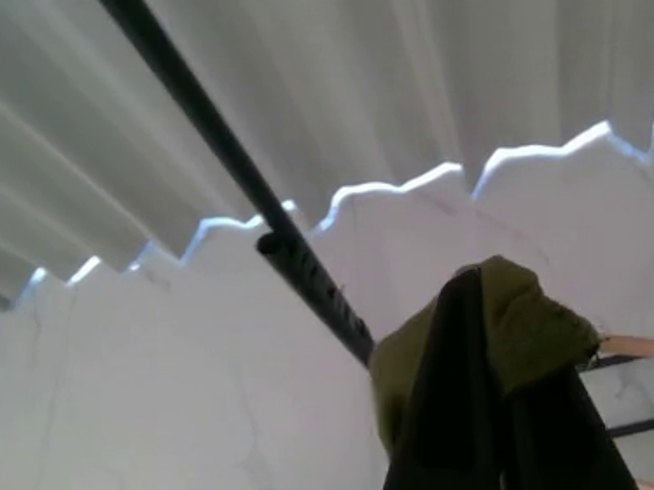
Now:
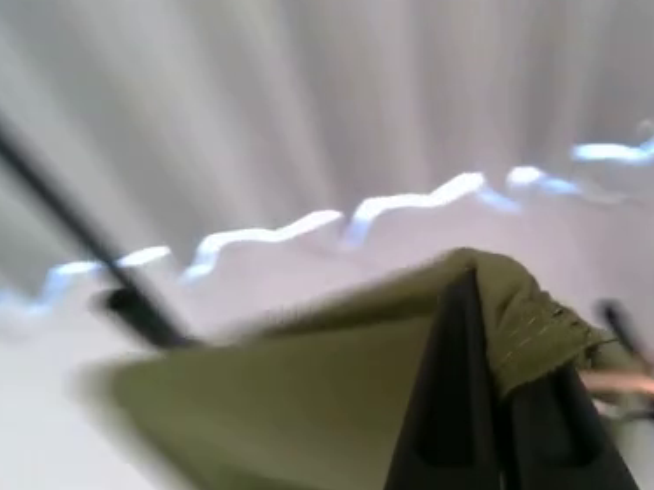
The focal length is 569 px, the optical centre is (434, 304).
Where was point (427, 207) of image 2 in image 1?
[555, 155]
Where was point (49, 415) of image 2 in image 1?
[194, 354]
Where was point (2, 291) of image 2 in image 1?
[152, 241]
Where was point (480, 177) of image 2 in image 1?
[612, 128]
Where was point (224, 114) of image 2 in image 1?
[355, 64]
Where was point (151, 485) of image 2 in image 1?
[283, 424]
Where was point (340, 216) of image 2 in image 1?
[466, 168]
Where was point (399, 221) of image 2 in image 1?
[524, 170]
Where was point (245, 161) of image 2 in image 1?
[373, 112]
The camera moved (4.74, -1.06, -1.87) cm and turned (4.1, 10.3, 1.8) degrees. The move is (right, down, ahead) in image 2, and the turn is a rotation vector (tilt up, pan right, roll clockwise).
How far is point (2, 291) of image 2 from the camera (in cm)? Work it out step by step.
In image 1: (152, 241)
Lens distortion: too large to triangulate
Depth ≈ 133.6 cm
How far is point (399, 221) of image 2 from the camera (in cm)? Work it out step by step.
In image 1: (524, 170)
Lens distortion: small
Without the rotation = (524, 170) rotated by (-4.1, -10.3, -1.8) degrees = (417, 213)
Parallax in x = 417 − 399 = 18 px
Pixels from centre = 417 − 434 = -17 px
Depth = (focal length × move right − pixels from centre × move ahead) / parallax = (569 × 4.74 − (-17) × (-1.87)) / 18 = (2697.06 − 31.79) / 18 = 2665.27 / 18 = 148.1 cm
